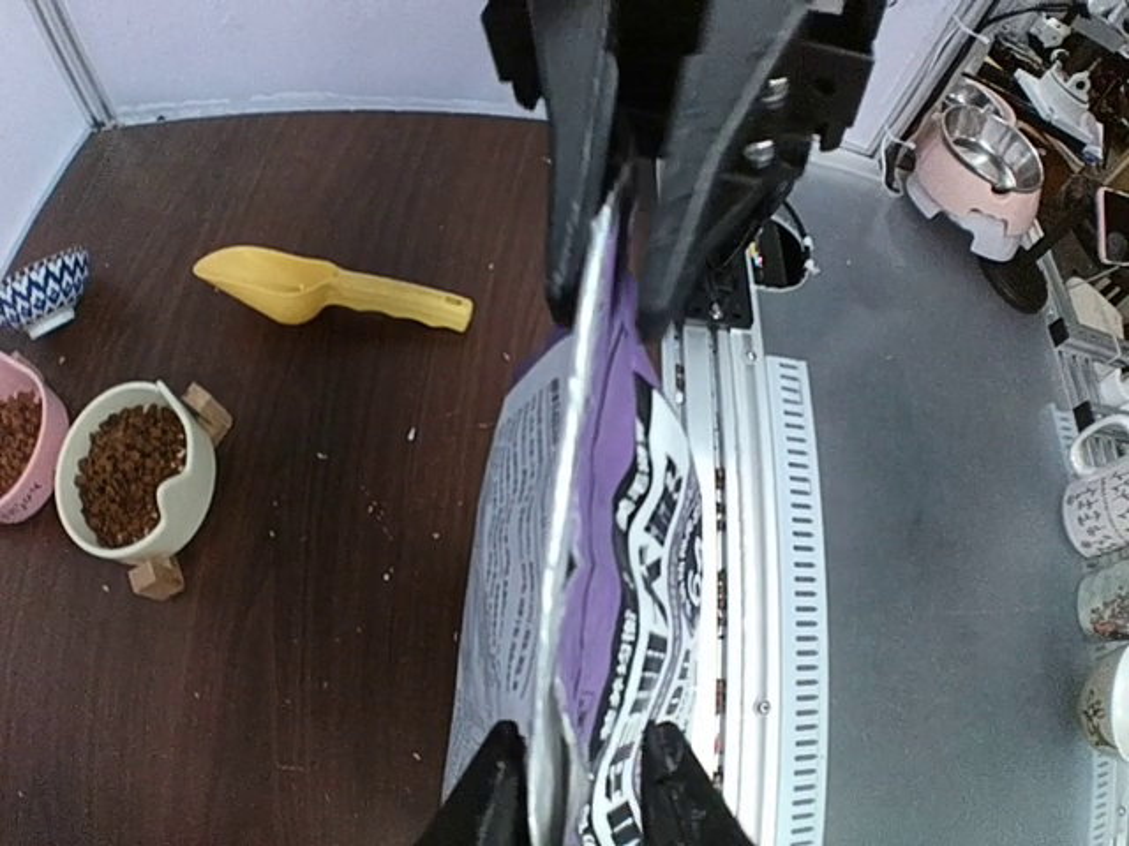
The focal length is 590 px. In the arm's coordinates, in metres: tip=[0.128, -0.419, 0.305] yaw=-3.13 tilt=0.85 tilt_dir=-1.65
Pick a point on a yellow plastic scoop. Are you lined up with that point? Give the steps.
Yellow plastic scoop: at (284, 286)
Where the gripper would land if it went straight down: (535, 706)
Gap right in the picture ≈ -0.212 m
Gap up in the picture ≈ 0.288 m
Picture right, in the arm's axes = (cos(yaw), sin(yaw)) = (cos(-3.13), sin(-3.13)) = (-1.000, -0.012)
Picture up, in the arm's axes = (-sin(yaw), cos(yaw)) = (0.012, -1.000)
Move = gap right * picture right + gap up * picture up = -0.212 * (-1.000, -0.012) + 0.288 * (0.012, -1.000) = (0.215, -0.285) m
Goal = tip + move = (0.128, -0.419) + (0.215, -0.285) = (0.343, -0.704) m
Length of the move = sqrt(0.215^2 + (-0.285)^2) = 0.357 m
Lined up (within 0.02 m)? 0.357 >= 0.02, so no
